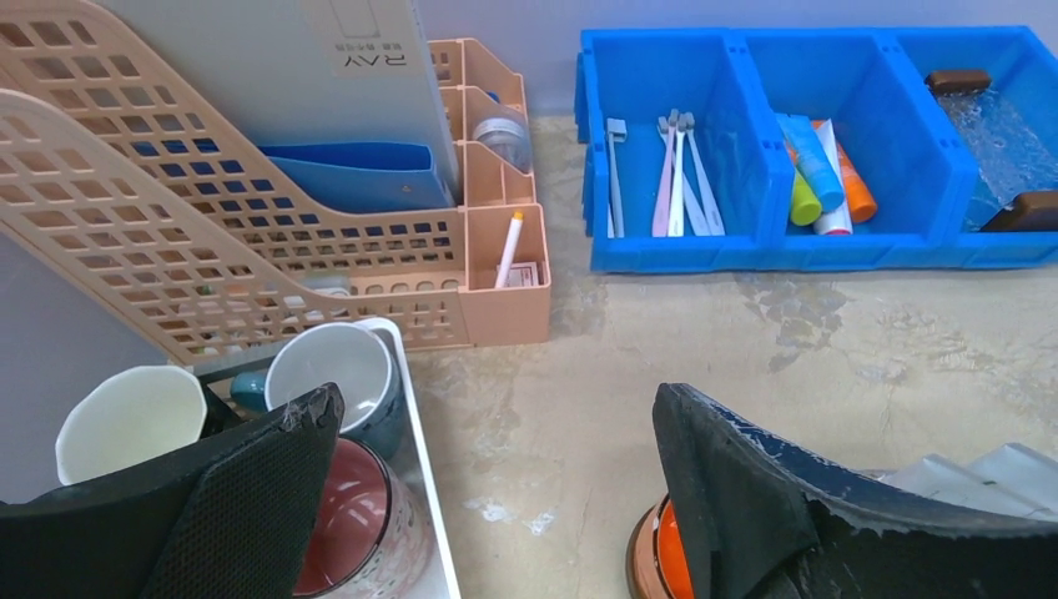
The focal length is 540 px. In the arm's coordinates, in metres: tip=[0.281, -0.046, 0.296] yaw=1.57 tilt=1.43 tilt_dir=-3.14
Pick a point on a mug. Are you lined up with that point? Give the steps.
Mug: at (137, 418)
Going straight down, the gripper lands at: (529, 561)
Offset right in the picture: about -0.241 m
Offset up in the picture: about 0.063 m
Picture right, in the arm's axes = (cos(yaw), sin(yaw)) = (cos(1.57), sin(1.57)) = (0.001, 1.000)
Picture up, in the arm's axes = (-sin(yaw), cos(yaw)) = (-1.000, 0.001)
Move = offset right * picture right + offset up * picture up = -0.241 * (0.001, 1.000) + 0.063 * (-1.000, 0.001) = (-0.063, -0.241) m
Target = tip + move = (0.281, -0.046) + (-0.063, -0.241) = (0.218, -0.287) m
Distance to move = sqrt((-0.063)^2 + (-0.241)^2) = 0.249 m
Lined up (within 0.02 m)? 0.249 >= 0.02, so no
